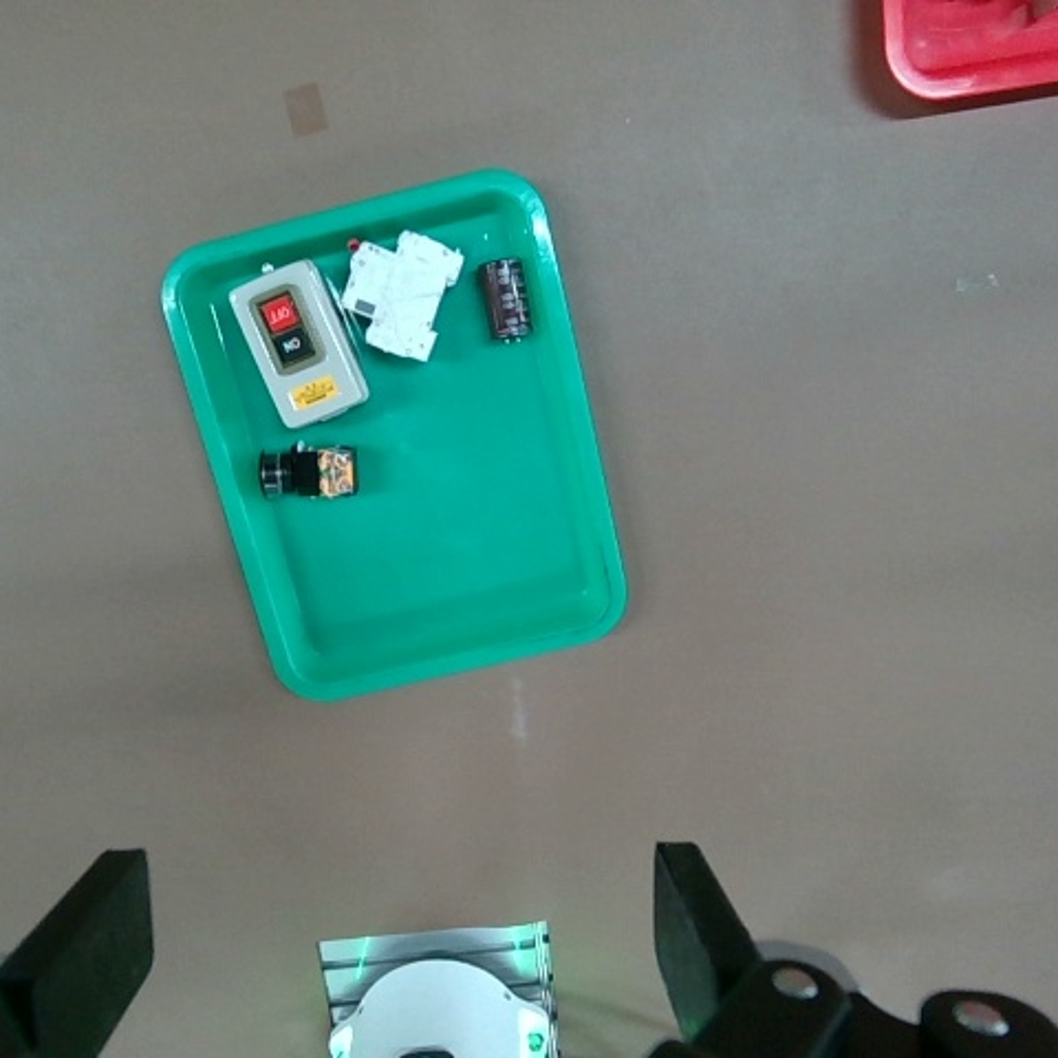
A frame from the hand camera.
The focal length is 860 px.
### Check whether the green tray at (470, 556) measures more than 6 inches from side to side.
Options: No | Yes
Yes

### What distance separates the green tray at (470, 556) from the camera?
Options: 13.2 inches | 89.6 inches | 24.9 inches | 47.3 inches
24.9 inches

